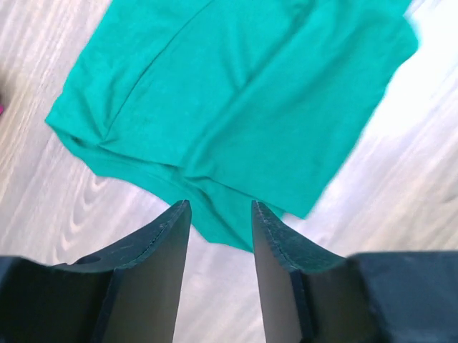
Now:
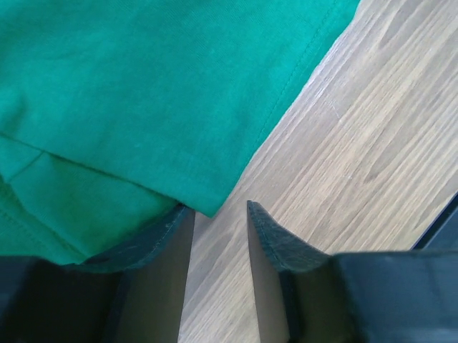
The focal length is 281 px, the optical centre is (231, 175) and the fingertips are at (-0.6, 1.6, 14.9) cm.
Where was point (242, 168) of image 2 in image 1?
[320, 191]
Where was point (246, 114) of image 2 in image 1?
[319, 159]
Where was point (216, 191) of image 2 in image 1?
[303, 204]
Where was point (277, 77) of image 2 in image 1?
[336, 138]
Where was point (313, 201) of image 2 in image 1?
[390, 218]
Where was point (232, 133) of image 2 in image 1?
[312, 171]
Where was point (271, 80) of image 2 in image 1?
[333, 140]
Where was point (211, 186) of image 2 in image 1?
[301, 202]
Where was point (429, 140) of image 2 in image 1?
out of view
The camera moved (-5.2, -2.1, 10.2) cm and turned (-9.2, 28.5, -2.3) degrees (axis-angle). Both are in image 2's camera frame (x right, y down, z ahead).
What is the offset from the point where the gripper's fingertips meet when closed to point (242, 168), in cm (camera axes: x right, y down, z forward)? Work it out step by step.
Same point in image 1: (320, 191)
Lens distortion: small
Corrected for the turn = (320, 191) rotated by (9.2, -28.5, 2.3) degrees = (177, 146)
Parallax in x = 177 - 242 = -65 px
Pixels from centre = 177 - 231 = -54 px
Depth = (focal length · move right - pixels from centre · move ahead) / parallax = (281 · (-5.2) - (-54) · 10.2) / (-65) = (-1461.2 - (-550.8)) / (-65) = -910.4 / (-65) = 14.0 cm
Right of the camera = (x - centre x) · depth / focal length = (242 - 231) · 14.0 / 281 = 0.5 cm
Down from the camera = (y - centre y) · depth / focal length = (168 - 175) · 14.0 / 281 = -0.3 cm
From the fingertips = (right, down, depth) - fingertips = (0.5, -0.3, 14.0) - (-0.6, 1.6, 14.9) = (1.1, -1.9, -0.9) cm
Is that point where the fingertips would close? no
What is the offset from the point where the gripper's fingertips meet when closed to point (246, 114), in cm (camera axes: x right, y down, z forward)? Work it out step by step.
Same point in image 1: (319, 159)
Lens distortion: small
Corrected for the turn = (319, 159) rotated by (9.2, -28.5, 2.3) degrees = (177, 114)
Parallax in x = 177 - 246 = -69 px
Pixels from centre = 177 - 231 = -54 px
Depth = (focal length · move right - pixels from centre · move ahead) / parallax = (281 · (-5.2) - (-54) · 10.2) / (-69) = (-1461.2 - (-550.8)) / (-69) = -910.4 / (-69) = 13.2 cm
Right of the camera = (x - centre x) · depth / focal length = (246 - 231) · 13.2 / 281 = 0.7 cm
Down from the camera = (y - centre y) · depth / focal length = (114 - 175) · 13.2 / 281 = -2.9 cm
From the fingertips = (right, down, depth) - fingertips = (0.7, -2.9, 13.2) - (-0.6, 1.6, 14.9) = (1.3, -4.5, -1.7) cm
Is that point where the fingertips would close? no
